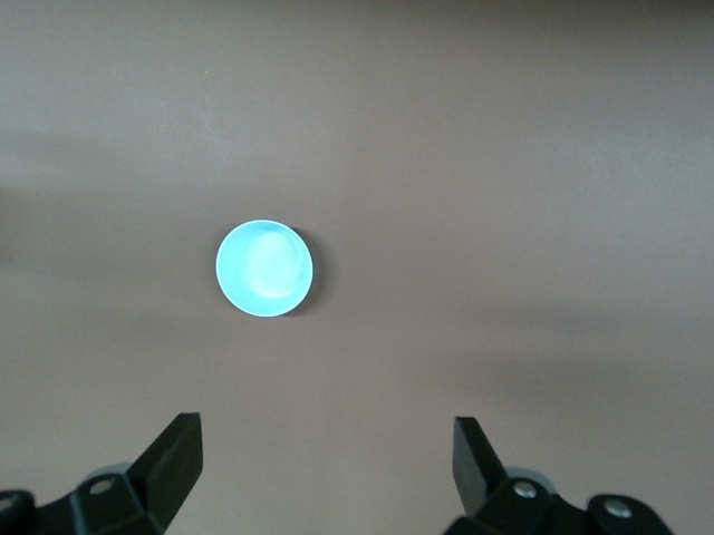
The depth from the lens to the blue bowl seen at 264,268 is 56.4 cm.
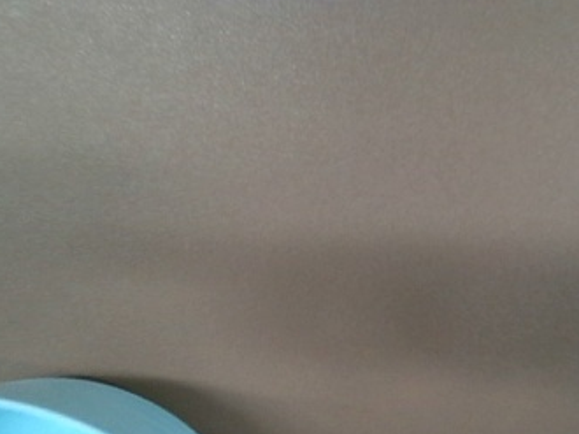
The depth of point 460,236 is 16.2 cm.
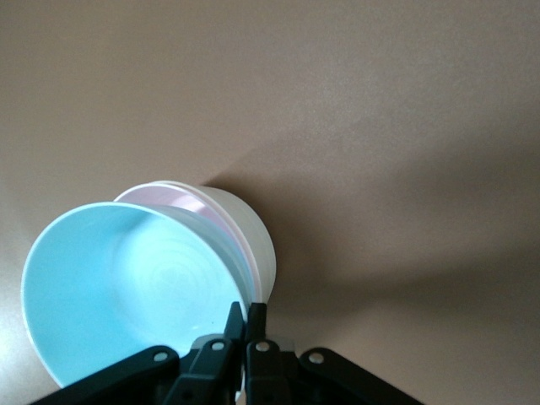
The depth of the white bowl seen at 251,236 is 19.3 cm.
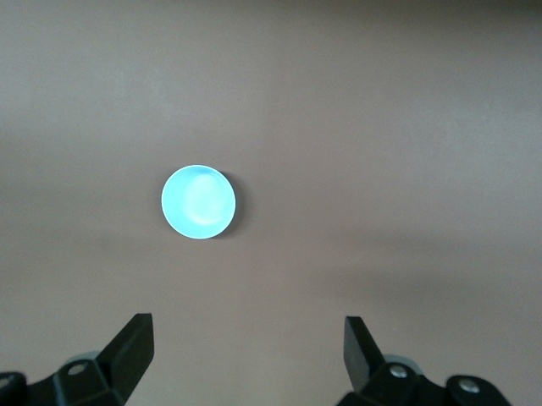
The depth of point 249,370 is 60.8 cm.
